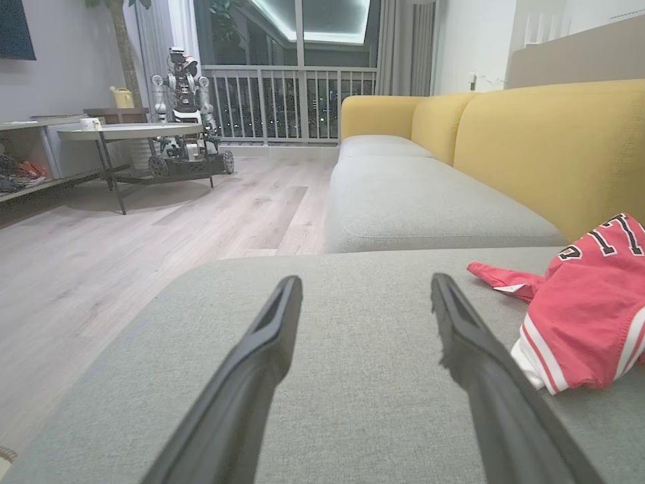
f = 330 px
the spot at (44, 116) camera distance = 2.5 m
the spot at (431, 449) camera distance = 0.2 m
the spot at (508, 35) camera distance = 1.7 m
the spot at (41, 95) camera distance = 2.5 m
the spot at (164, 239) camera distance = 1.7 m
